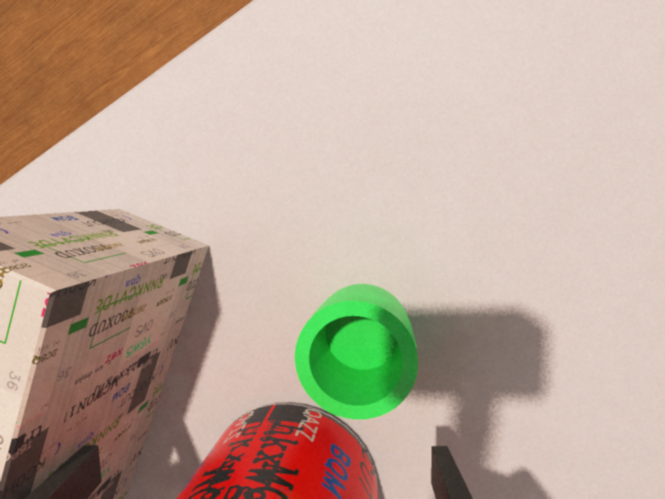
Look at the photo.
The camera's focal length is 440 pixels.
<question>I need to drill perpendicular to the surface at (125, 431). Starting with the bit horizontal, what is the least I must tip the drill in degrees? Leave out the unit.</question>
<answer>0</answer>
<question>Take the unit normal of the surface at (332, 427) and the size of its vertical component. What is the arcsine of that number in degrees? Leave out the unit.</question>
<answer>0</answer>
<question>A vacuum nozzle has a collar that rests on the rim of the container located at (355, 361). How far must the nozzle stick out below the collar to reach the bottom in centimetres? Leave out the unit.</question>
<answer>2.8</answer>
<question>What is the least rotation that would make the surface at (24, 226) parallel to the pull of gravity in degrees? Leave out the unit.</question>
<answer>0</answer>
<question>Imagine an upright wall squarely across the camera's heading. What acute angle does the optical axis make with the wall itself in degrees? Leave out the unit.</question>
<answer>11</answer>
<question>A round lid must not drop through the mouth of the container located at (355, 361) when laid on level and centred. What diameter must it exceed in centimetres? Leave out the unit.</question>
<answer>3.1</answer>
